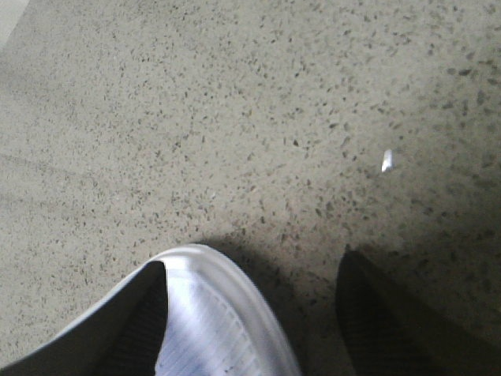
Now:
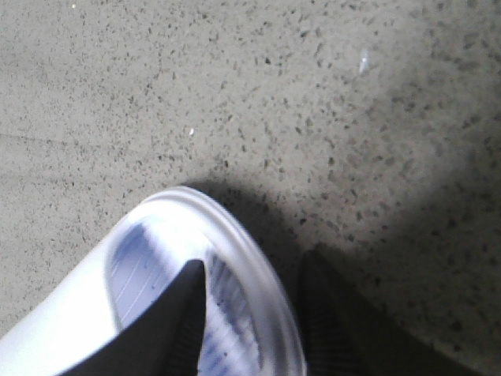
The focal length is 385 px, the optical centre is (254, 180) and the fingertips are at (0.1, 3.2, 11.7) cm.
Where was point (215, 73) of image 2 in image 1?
[244, 144]
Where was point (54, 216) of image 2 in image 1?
[58, 252]
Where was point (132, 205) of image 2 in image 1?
[142, 256]
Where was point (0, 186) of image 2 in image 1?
[7, 213]
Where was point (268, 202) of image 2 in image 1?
[281, 277]
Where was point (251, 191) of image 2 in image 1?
[265, 262]
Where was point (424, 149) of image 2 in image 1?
[439, 253]
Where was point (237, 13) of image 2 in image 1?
[272, 95]
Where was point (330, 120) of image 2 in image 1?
[350, 208]
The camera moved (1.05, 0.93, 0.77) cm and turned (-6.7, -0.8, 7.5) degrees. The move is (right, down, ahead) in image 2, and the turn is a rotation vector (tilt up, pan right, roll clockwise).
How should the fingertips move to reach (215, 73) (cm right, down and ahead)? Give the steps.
In image 1: (244, 144)
Lens distortion: small
With the camera's turn undone = (244, 144) rotated by (6.7, 0.8, -7.5) degrees = (242, 99)
Shift in x = 242 - 215 = 27 px
Pixels from centre = 242 - 254 = -12 px
Depth = (focal length · move right - pixels from centre · move ahead) / shift = (385 · 1.05 - (-12) · 0.77) / 27 = (404.25 - (-9.24)) / 27 = 413.49 / 27 = 15.3 cm
Right of the camera = (x - centre x) · depth / focal length = (215 - 254) · 15.3 / 385 = -1.5 cm
Down from the camera = (y - centre y) · depth / focal length = (73 - 180) · 15.3 / 385 = -4.3 cm
From the fingertips = (right, down, depth) - fingertips = (-1.5, -4.3, 15.3) - (0.1, 3.2, 11.7) = (-1.6, -7.5, 3.6) cm
Would the fingertips close on that exact spot? no
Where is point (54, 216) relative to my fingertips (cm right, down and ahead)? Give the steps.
In image 1: (58, 252)
Lens distortion: small
With the camera's turn undone = (58, 252) rotated by (6.7, 0.8, -7.5) degrees = (76, 230)
Shift in x = 76 - 54 = 22 px
Pixels from centre = 76 - 254 = -178 px
Depth = (focal length · move right - pixels from centre · move ahead) / shift = (385 · 1.05 - (-178) · 0.77) / 22 = (404.25 - (-137.06)) / 22 = 541.31 / 22 = 24.6 cm
Right of the camera = (x - centre x) · depth / focal length = (54 - 254) · 24.6 / 385 = -12.8 cm
Down from the camera = (y - centre y) · depth / focal length = (216 - 180) · 24.6 / 385 = 2.3 cm
From the fingertips = (right, down, depth) - fingertips = (-12.8, 2.3, 24.6) - (0.1, 3.2, 11.7) = (-12.9, -0.9, 12.9) cm
Would the fingertips close on that exact spot? no
